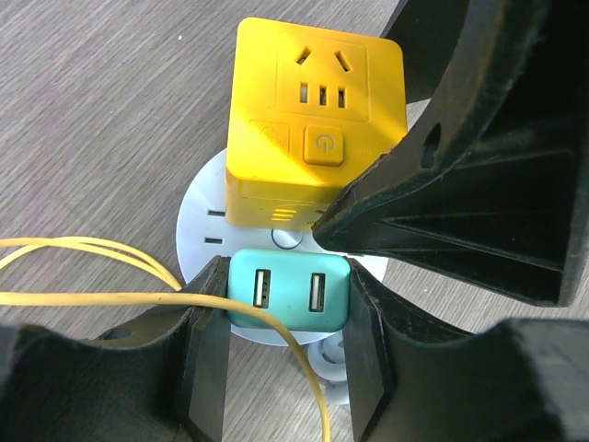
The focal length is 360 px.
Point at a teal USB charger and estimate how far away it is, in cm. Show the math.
Location: (299, 287)
Endpoints: (286, 325), (291, 251)
Size in the image = sqrt((291 - 286)^2 + (325 - 251)^2) = 74 px
Physical size: about 2.3 cm
Distance = focal length * physical size / size in the image = 360 * 2.3 / 74 = 11.2 cm
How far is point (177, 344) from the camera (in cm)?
7.1
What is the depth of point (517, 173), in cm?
7.7
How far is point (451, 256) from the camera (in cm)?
11.6
